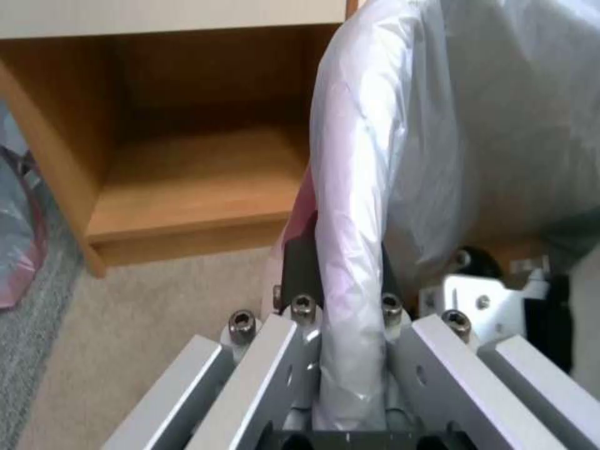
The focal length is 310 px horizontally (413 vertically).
> Let me check the distance from the surface at (92, 350) to the surface at (219, 304).
1: 4 cm 2: 8 cm 3: 18 cm
3
> Can you tell how far the surface at (324, 360) is from the camera?
1: 10 cm 2: 5 cm
1
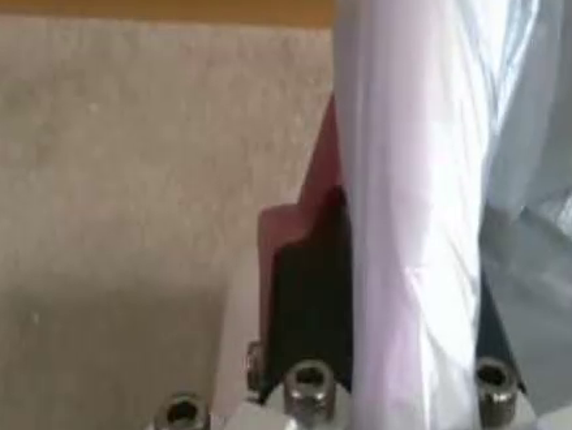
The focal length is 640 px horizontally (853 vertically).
> Let me check the distance from the surface at (13, 99) to the surface at (130, 257).
1: 12 cm 2: 20 cm 3: 34 cm
1
> Can you tell how far the surface at (4, 274) is from the camera?
1: 40 cm 2: 75 cm
1
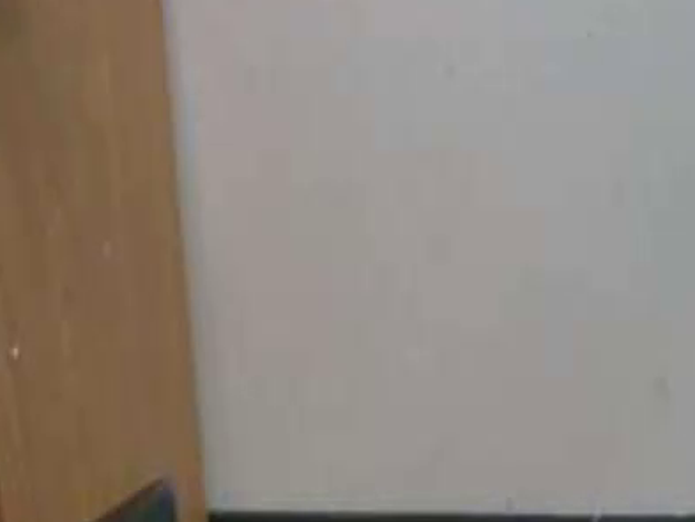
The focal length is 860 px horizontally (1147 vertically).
> Let me check the distance from the surface at (85, 268) to the surface at (623, 491).
1: 7 cm 2: 13 cm 3: 26 cm 4: 53 cm
4
> Can you tell how far the surface at (610, 482) is from the camera?
1: 41 cm 2: 21 cm 3: 81 cm 4: 11 cm
3
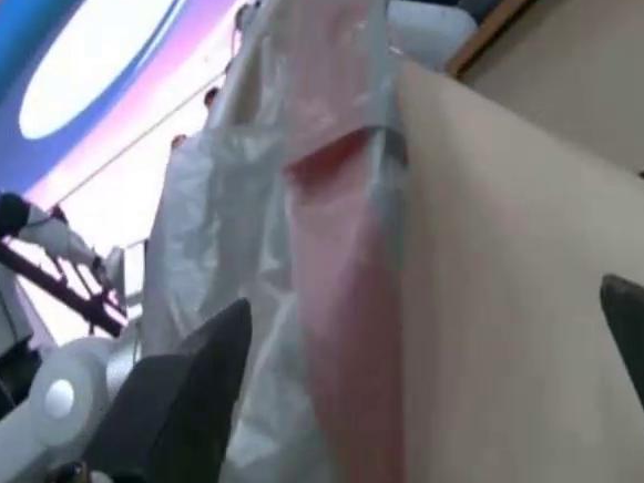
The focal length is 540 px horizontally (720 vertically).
> Let me check the distance from the surface at (605, 144) to the surface at (531, 63).
1: 9 cm 2: 5 cm
1
> Can you tell how far the surface at (605, 144) is from the camera?
1: 75 cm 2: 116 cm 3: 48 cm 4: 181 cm
3
